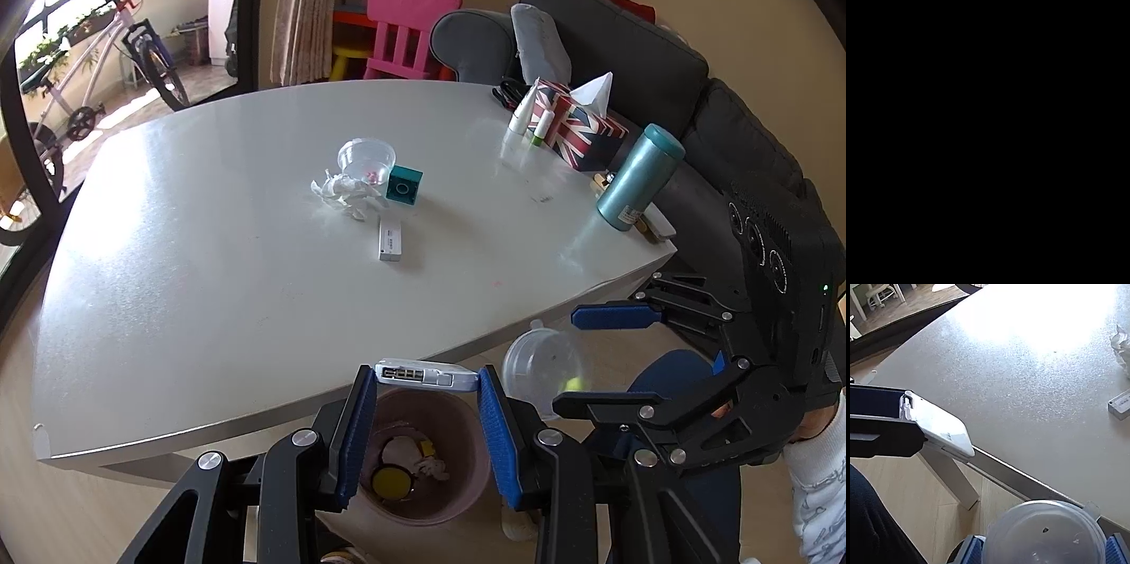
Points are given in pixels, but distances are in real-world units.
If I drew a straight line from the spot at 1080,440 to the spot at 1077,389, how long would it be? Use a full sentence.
A straight line from the spot at 1080,440 to the spot at 1077,389 would be 6.6 centimetres long.
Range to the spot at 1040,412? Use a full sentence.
The distance from the camera to the spot at 1040,412 is 27.4 centimetres.
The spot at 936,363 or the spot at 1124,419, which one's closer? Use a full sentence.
Of the spot at 1124,419 and the spot at 936,363, the lower depth value goes to the spot at 1124,419.
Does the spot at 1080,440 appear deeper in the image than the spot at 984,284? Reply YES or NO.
NO
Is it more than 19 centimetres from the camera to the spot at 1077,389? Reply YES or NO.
YES
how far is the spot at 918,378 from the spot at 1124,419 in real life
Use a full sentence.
The distance from the spot at 1124,419 to the spot at 918,378 is 28.1 centimetres.
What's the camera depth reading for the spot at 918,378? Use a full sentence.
Along the camera's viewing axis, the spot at 918,378 is 39.6 centimetres out.
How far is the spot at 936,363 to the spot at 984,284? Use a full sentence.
A straight line from the spot at 936,363 to the spot at 984,284 would be 142.9 centimetres long.
